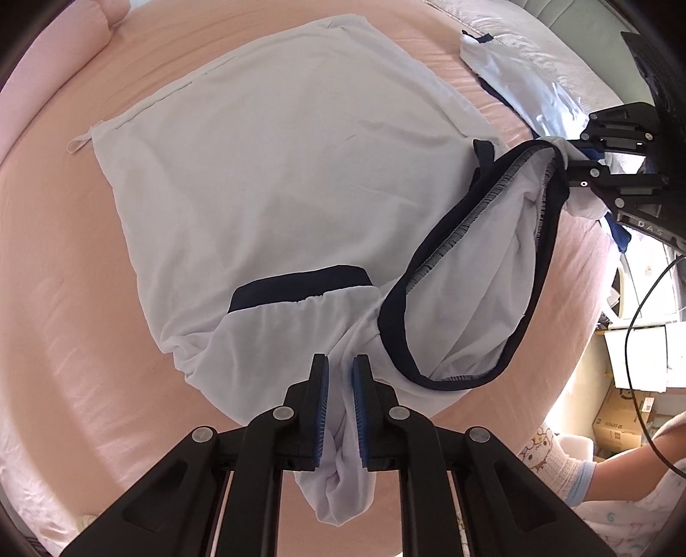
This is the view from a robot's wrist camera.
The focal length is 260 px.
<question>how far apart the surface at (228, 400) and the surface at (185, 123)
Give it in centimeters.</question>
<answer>Approx. 24.8 cm</answer>
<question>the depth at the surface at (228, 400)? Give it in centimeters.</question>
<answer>Approx. 15.1 cm</answer>
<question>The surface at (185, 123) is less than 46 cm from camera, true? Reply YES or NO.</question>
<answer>YES</answer>
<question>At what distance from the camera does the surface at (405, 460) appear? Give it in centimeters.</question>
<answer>Approx. 5.8 cm</answer>
